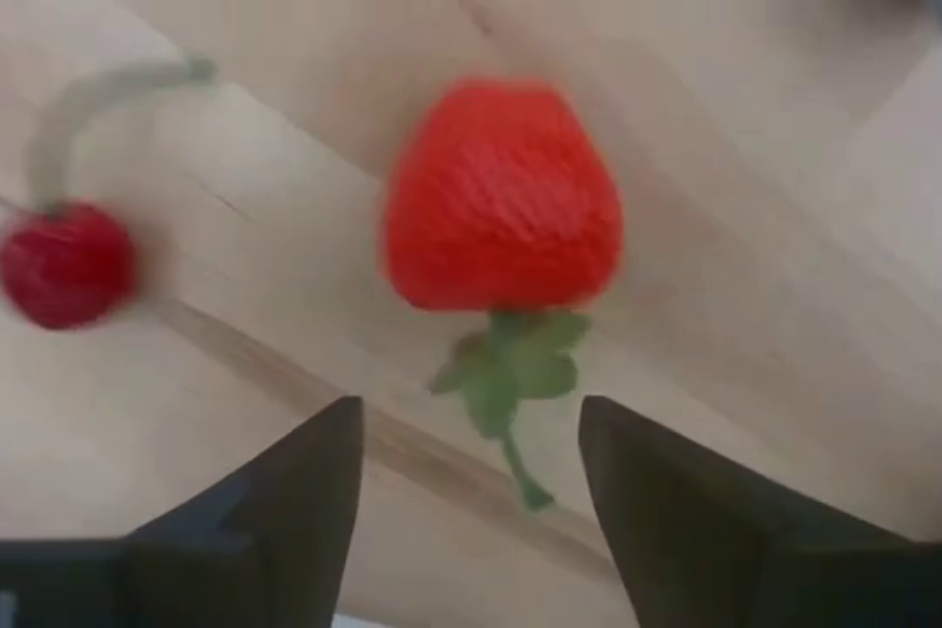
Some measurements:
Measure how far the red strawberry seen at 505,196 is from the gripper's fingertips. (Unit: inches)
approx. 1.8 inches

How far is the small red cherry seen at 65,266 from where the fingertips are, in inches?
approx. 3.3 inches

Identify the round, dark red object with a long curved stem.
It looks like a cherry, possibly an artificial one.

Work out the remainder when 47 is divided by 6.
The remainder is 5.

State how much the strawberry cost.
Can't tell from the photo.

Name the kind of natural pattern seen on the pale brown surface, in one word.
Grain

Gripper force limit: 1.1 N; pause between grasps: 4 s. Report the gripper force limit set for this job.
The gripper force limit is 1.1 N.

